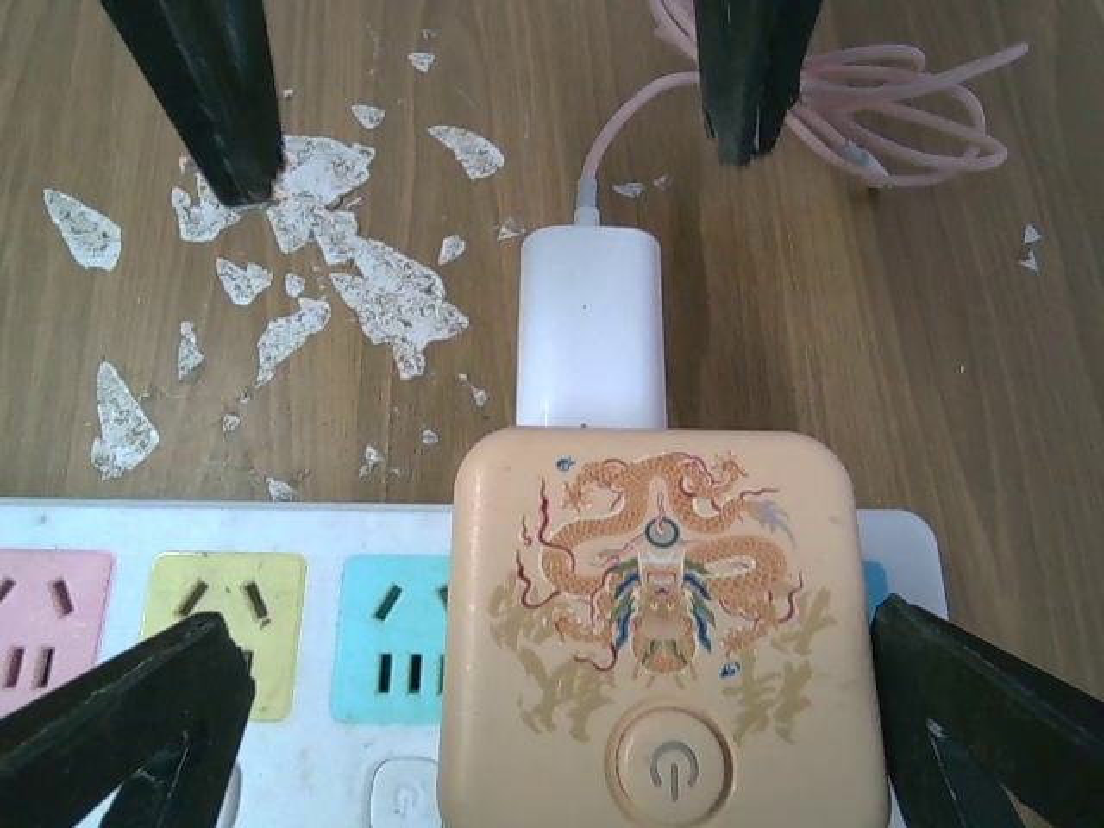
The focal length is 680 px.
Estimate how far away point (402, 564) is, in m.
0.146
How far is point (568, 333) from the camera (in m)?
0.117
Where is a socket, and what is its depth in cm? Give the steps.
Pixel: (388, 659)
Opposite edges: (385, 723), (394, 556)
Apparent span = sqrt((394 - 385)**2 + (723 - 556)**2) = 167 px
Real span ~ 3.4 cm
Depth = focal length * real span / apparent span = 680 * 3.4 / 167 = 13.8 cm
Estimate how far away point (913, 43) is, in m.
0.226
